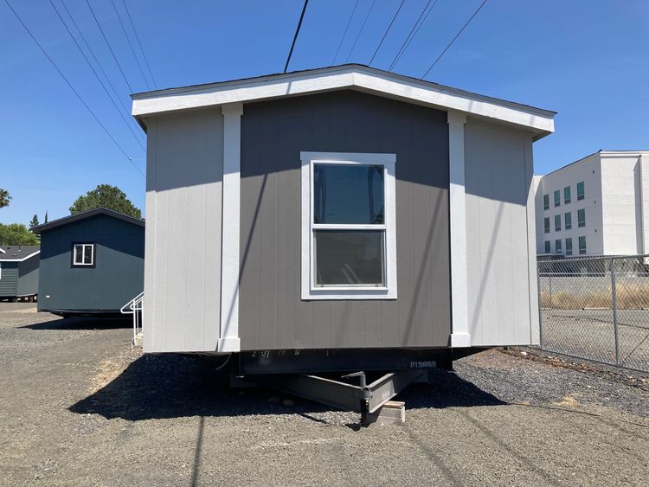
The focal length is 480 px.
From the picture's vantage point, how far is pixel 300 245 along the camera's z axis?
4.64 meters

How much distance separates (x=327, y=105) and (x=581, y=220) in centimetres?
4403

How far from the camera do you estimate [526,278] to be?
4930 mm

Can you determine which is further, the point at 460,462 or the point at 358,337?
the point at 358,337

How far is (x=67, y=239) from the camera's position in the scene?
12.4m

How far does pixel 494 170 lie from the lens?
498cm

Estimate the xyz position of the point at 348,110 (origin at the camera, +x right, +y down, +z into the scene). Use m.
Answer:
(0.24, -1.35, 4.83)

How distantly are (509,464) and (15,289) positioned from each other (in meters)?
26.5

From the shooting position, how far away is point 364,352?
190 inches

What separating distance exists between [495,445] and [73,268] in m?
11.6

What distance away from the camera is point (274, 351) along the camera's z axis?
4.71 m

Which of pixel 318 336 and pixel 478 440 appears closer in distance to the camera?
pixel 478 440

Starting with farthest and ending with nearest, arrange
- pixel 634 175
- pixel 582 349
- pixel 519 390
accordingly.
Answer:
1. pixel 634 175
2. pixel 582 349
3. pixel 519 390

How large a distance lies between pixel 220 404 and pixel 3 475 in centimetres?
205

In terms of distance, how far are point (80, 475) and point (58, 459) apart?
0.42 metres

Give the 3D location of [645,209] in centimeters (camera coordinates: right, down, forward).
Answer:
(2667, -280, 3962)

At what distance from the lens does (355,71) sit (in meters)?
4.69

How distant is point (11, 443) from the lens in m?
3.95

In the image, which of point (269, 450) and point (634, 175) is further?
point (634, 175)

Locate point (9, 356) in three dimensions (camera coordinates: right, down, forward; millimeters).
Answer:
(-5474, 1973, 8312)

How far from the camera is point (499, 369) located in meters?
6.89

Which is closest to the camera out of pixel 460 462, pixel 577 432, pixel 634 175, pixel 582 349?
pixel 460 462

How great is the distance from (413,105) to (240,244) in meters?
2.24
